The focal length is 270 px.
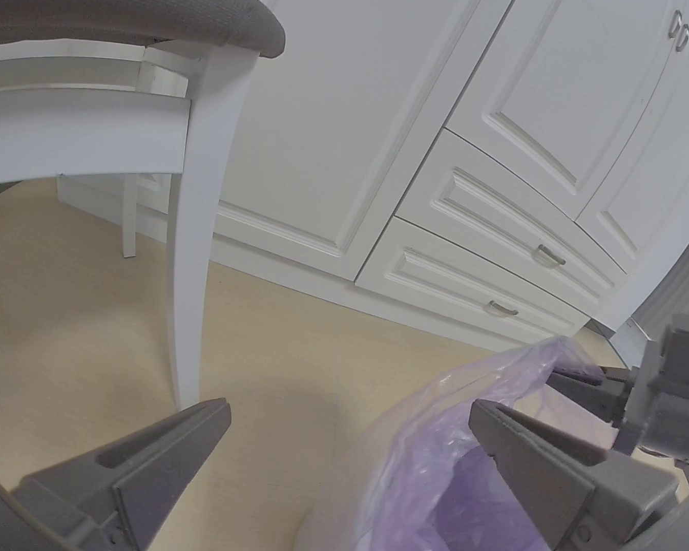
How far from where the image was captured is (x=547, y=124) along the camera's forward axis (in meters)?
0.371

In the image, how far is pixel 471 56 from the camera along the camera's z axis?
0.320 metres

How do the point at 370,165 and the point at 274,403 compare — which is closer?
the point at 274,403

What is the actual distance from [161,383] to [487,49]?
2.379ft

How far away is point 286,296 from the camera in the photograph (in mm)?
594

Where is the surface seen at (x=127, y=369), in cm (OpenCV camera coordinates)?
(-32.5, 14.1, 31.7)

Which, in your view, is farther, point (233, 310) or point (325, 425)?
point (233, 310)

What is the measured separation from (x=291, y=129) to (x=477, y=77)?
32.1 cm

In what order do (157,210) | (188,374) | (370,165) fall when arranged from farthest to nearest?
(157,210) → (370,165) → (188,374)

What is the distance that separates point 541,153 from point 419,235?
11.58 inches

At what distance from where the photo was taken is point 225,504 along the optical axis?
0.250m

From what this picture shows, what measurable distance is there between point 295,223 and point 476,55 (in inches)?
17.25

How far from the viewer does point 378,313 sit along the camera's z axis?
25.99 inches

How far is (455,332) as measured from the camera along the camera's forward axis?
0.705m

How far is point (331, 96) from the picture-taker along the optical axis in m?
0.371

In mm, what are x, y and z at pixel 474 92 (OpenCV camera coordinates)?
(212, -302, 355)

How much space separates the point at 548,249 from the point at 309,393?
60.9 cm

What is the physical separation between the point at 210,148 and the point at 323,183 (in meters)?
0.351

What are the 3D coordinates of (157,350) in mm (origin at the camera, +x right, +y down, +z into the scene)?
(-300, 119, 365)

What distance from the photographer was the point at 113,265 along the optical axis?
438 mm

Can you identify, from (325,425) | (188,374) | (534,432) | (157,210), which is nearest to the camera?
(534,432)

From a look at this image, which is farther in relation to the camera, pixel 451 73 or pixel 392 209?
pixel 392 209

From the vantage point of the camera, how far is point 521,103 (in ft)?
1.168
